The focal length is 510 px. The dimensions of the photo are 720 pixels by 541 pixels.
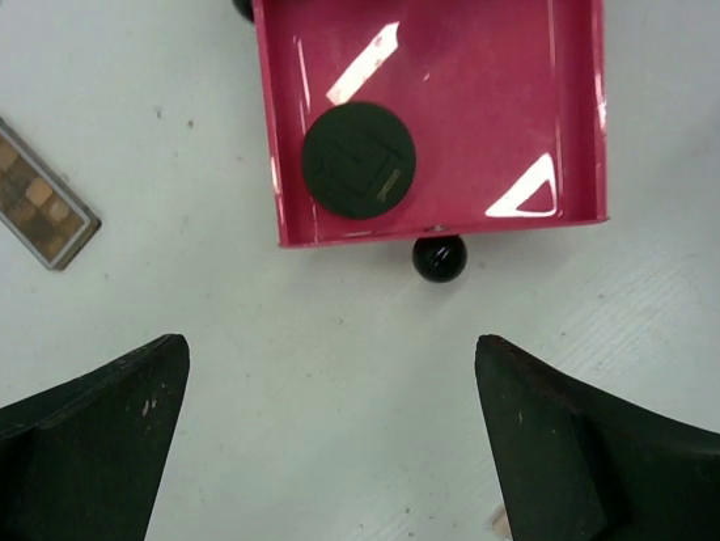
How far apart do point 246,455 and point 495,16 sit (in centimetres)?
31.5

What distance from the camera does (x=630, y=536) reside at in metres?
0.068

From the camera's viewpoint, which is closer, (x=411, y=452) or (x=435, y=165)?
(x=435, y=165)

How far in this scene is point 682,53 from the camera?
0.336 meters

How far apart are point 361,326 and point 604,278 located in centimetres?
16.0

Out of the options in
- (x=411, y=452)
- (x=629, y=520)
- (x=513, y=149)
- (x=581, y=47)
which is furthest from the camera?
(x=411, y=452)

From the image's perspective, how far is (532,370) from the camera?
0.111 metres

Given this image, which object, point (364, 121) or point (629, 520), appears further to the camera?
point (364, 121)

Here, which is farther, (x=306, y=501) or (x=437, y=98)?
(x=306, y=501)

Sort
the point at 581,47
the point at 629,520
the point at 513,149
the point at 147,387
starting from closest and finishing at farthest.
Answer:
the point at 629,520, the point at 147,387, the point at 581,47, the point at 513,149

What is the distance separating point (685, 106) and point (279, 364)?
0.315 m

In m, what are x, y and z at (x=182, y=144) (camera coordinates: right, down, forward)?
(-0.130, -0.092, 0.374)

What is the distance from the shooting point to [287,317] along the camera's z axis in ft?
1.163

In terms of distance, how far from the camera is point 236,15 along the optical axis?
0.376 m

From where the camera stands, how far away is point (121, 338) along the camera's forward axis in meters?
0.369

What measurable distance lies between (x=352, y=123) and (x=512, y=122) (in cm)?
9.1

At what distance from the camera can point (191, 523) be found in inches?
13.83

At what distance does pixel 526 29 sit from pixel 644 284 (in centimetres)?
17.3

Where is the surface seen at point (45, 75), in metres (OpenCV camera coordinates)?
(-0.244, -0.151, 0.392)

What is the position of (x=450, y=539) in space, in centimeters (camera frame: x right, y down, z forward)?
(6.0, 17.6, 32.9)

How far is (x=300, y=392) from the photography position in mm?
349

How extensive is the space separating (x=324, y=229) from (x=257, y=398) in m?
0.135

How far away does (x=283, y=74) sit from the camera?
0.930 feet
